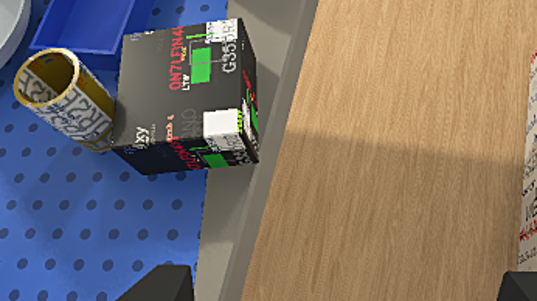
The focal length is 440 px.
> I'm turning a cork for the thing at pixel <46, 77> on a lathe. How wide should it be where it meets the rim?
2.6 cm
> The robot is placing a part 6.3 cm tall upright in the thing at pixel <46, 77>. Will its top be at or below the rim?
No
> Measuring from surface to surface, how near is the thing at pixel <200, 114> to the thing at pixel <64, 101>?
0.9 cm
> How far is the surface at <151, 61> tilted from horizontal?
0°
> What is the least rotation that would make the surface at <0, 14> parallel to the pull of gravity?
90°
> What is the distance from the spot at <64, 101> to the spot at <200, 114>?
5.7 cm
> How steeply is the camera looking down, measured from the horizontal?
62°
